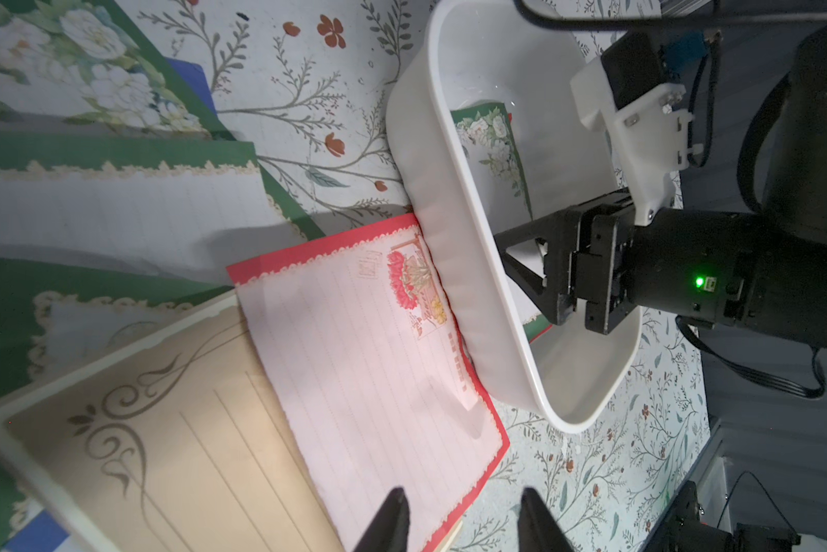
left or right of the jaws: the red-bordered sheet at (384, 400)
left

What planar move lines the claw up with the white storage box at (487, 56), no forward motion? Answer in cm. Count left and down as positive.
(-1.8, -12.5)

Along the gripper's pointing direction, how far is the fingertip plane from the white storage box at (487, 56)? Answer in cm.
22.3

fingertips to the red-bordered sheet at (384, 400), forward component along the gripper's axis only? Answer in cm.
8.2

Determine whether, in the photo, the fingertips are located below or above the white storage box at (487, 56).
below

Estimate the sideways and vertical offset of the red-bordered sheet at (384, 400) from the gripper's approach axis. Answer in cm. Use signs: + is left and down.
(4.1, 3.6)

